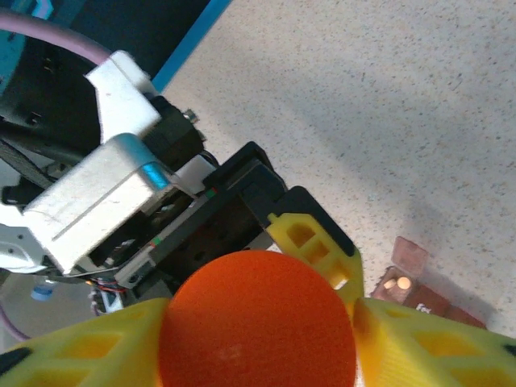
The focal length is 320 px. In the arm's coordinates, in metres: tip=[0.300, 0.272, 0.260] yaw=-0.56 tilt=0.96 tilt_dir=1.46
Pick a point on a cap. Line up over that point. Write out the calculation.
Cap: pixel (258, 323)
Where the gripper would land: (263, 314)
Error right in the image ≈ 0.007 m
Error up in the image ≈ -0.002 m
Image right, in the arm's axes = (cos(yaw), sin(yaw)) = (cos(-0.56), sin(-0.56)) = (0.847, -0.531)
Image up, in the arm's axes = (-sin(yaw), cos(yaw)) = (0.531, 0.847)
Move = error right × image right + error up × image up = 0.007 × (0.847, -0.531) + (-0.002) × (0.531, 0.847) = (0.005, -0.005) m
New position = tip + move = (0.300, 0.272) + (0.005, -0.005) = (0.305, 0.267) m
Distance to move = √(0.005² + (-0.005)²) = 0.007 m
Lined up to begin with (within 0.02 m)? 0.007 < 0.02, so yes
